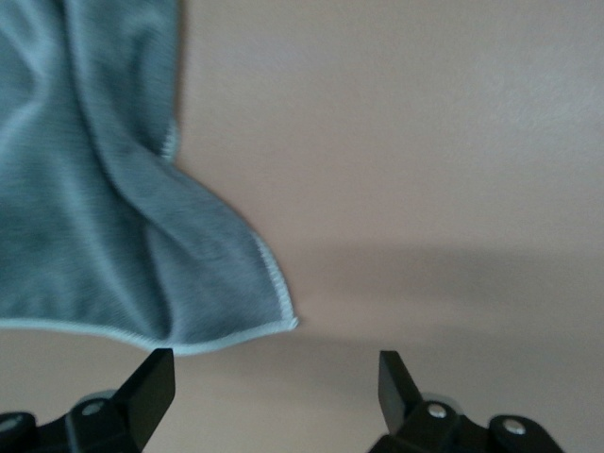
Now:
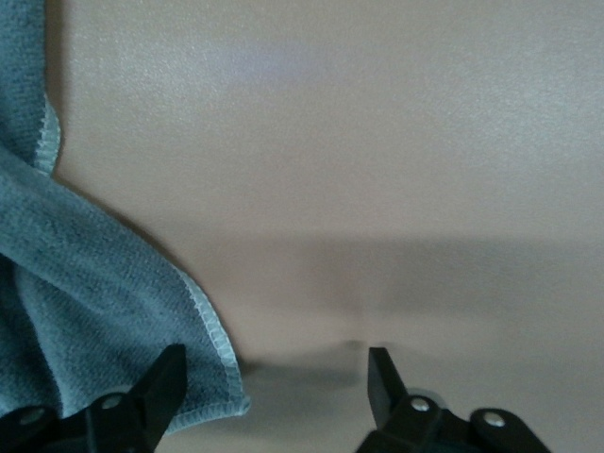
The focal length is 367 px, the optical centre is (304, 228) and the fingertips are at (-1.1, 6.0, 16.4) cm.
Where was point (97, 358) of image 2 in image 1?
[197, 288]
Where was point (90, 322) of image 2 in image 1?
[192, 264]
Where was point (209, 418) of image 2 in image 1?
[268, 331]
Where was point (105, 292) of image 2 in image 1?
[204, 243]
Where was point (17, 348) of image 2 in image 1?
[147, 279]
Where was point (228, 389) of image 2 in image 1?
[282, 313]
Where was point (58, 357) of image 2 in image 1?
[173, 285]
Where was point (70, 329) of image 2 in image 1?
[180, 268]
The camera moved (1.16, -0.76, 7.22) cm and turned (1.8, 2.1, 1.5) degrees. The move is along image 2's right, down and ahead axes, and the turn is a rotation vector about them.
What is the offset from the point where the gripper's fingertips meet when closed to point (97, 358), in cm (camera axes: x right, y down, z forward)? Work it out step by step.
Match in image 1: (197, 288)
Lens distortion: small
Corrected for the turn = (197, 288) rotated by (-1.8, -2.1, -1.5) degrees = (183, 304)
Shift in x = 183 - 97 = 86 px
Pixels from centre = 183 - 304 = -121 px
Depth = (focal length * move right - pixels from centre * move ahead) / shift = (367 * 1.16 - (-121) * 7.22) / 86 = (425.72 - (-873.62)) / 86 = 1299.34 / 86 = 15.1 cm
Right of the camera = (x - centre x) * depth / focal length = (97 - 304) * 15.1 / 367 = -8.5 cm
Down from the camera = (y - centre y) * depth / focal length = (358 - 228) * 15.1 / 367 = 5.3 cm
From the fingertips = (right, down, depth) - fingertips = (-8.5, 5.3, 15.1) - (-1.1, 6.0, 16.4) = (-7.4, -0.7, -1.3) cm
Between the fingers? no
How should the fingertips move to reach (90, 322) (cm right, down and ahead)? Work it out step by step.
Match in image 1: (192, 264)
Lens distortion: small
Corrected for the turn = (192, 264) rotated by (-1.8, -2.1, -1.5) degrees = (178, 279)
Shift in x = 178 - 90 = 88 px
Pixels from centre = 178 - 304 = -126 px
Depth = (focal length * move right - pixels from centre * move ahead) / shift = (367 * 1.16 - (-126) * 7.22) / 88 = (425.72 - (-909.72)) / 88 = 1335.44 / 88 = 15.2 cm
Right of the camera: about -9.0 cm
Down from the camera: about 4.0 cm
From the fingertips = (right, down, depth) - fingertips = (-9.0, 4.0, 15.2) - (-1.1, 6.0, 16.4) = (-7.9, -2.0, -1.2) cm
Between the fingers? no
